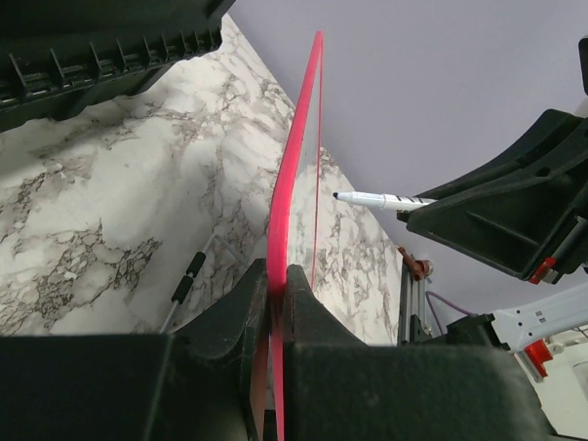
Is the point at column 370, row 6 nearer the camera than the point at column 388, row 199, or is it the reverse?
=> the point at column 388, row 199
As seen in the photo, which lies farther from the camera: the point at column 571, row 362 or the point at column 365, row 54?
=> the point at column 571, row 362
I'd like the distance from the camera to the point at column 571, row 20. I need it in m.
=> 0.660 metres
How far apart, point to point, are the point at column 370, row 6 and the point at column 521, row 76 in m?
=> 0.314 metres
